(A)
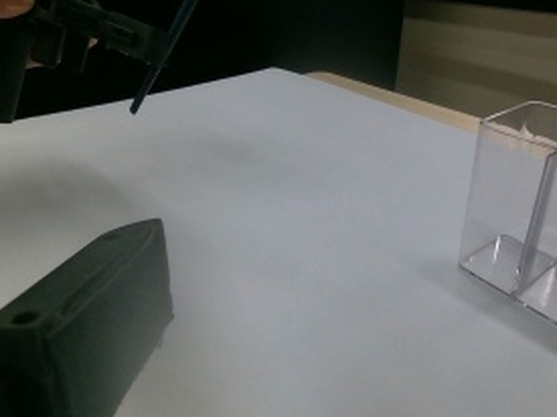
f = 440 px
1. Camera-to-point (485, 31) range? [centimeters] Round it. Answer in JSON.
{"value_cm": 151}
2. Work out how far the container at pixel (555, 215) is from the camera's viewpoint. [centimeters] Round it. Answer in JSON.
{"value_cm": 21}
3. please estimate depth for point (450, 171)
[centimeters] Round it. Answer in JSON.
{"value_cm": 40}
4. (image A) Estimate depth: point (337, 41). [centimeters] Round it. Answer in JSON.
{"value_cm": 124}
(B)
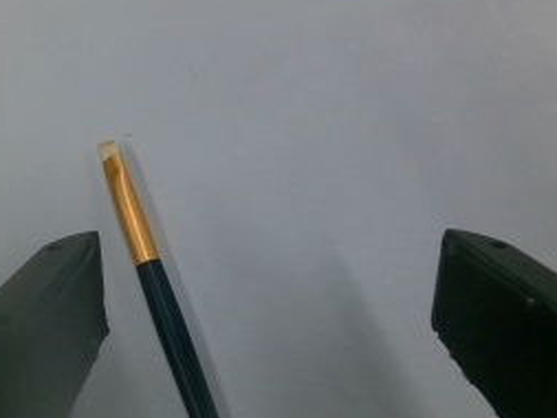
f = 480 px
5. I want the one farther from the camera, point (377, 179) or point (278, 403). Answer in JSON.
{"value": "point (377, 179)"}
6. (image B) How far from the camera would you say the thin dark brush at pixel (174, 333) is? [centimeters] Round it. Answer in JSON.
{"value_cm": 13}
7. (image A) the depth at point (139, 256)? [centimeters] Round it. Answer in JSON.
{"value_cm": 7}
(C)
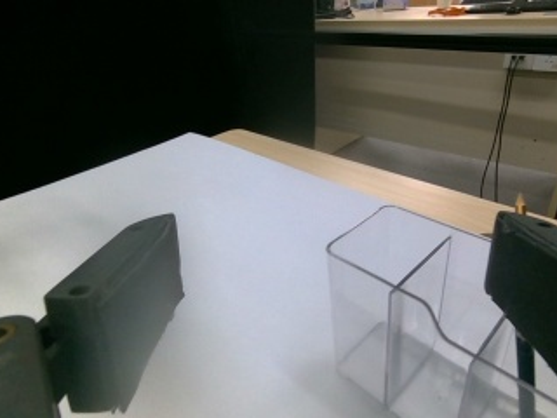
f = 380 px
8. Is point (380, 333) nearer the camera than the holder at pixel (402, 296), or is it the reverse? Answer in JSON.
{"value": "holder at pixel (402, 296)"}
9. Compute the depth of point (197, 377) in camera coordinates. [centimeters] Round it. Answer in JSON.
{"value_cm": 26}
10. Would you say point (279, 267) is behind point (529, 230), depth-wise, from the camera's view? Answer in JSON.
{"value": true}
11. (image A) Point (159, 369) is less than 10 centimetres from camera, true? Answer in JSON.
{"value": false}
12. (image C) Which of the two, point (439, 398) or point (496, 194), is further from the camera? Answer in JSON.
{"value": "point (496, 194)"}
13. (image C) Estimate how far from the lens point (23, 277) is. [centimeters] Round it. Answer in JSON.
{"value_cm": 38}
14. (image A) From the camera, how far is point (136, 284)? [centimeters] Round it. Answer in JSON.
{"value_cm": 8}
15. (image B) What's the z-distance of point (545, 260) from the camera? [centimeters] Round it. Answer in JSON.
{"value_cm": 15}
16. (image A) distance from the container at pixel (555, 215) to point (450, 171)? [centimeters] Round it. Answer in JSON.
{"value_cm": 20}
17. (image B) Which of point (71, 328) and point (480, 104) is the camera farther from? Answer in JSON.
{"value": "point (480, 104)"}
